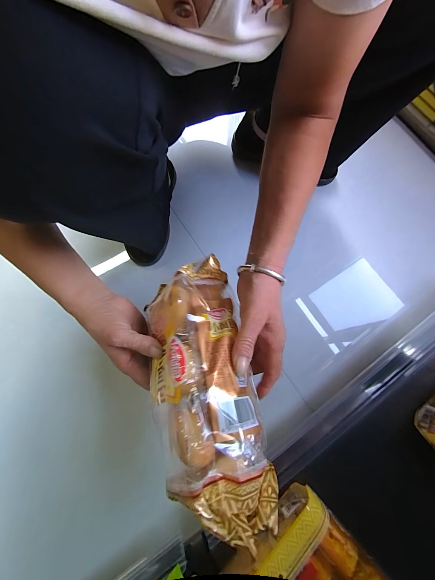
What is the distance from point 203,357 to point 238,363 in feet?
0.122

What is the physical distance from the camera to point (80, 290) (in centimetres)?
30.8

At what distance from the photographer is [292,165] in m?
0.300

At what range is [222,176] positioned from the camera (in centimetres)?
60.6

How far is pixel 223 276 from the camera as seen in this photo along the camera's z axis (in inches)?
13.28

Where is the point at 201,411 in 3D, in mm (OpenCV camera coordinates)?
(-14, 110, 221)

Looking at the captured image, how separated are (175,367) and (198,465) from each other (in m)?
0.088

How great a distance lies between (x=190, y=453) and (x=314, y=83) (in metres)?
0.390

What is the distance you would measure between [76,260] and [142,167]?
0.195 metres

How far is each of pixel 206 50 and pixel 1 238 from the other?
0.300 m

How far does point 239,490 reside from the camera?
0.676 ft

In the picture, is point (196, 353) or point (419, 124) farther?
point (419, 124)

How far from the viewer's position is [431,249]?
67.5 cm

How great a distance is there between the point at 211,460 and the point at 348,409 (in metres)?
0.268

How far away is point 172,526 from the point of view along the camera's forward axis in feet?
1.222

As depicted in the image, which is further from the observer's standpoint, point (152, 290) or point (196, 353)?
point (152, 290)

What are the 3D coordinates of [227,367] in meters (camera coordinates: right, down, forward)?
(0.011, 0.080, 0.252)

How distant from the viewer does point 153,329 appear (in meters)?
0.303

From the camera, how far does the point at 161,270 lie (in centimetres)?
53.2

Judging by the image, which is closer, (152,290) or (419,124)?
(152,290)

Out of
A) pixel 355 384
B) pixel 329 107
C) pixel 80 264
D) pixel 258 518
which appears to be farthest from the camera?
pixel 355 384

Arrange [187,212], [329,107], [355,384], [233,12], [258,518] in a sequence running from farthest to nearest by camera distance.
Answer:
1. [187,212]
2. [355,384]
3. [329,107]
4. [258,518]
5. [233,12]

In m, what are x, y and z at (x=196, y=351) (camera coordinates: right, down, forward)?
(-0.022, 0.063, 0.251)
